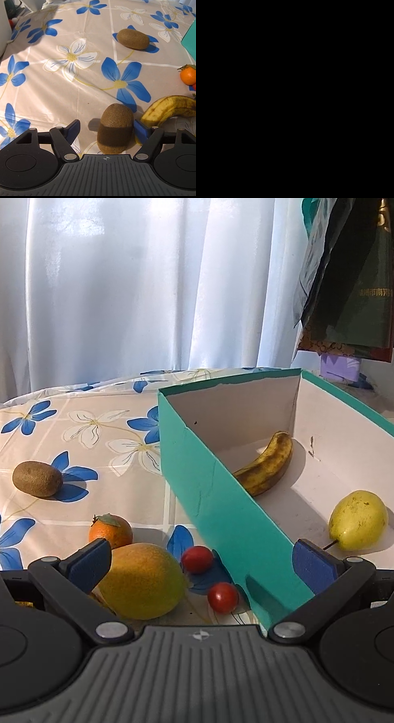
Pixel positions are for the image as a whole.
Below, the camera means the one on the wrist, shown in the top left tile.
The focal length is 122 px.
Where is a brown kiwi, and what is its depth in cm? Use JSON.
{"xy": [115, 129], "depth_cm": 14.5}
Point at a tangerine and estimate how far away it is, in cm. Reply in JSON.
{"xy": [189, 75], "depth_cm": 19.1}
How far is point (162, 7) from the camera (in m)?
0.341
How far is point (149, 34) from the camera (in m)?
0.270
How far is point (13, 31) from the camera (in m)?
0.267
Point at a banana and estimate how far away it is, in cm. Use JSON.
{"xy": [172, 109], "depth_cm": 16.1}
